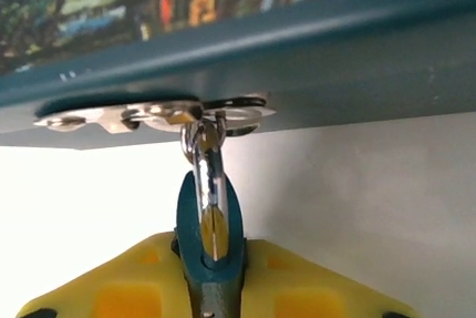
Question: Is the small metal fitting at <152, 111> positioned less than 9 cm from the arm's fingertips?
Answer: Yes.

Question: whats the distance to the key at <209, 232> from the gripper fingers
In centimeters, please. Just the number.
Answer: 3.2

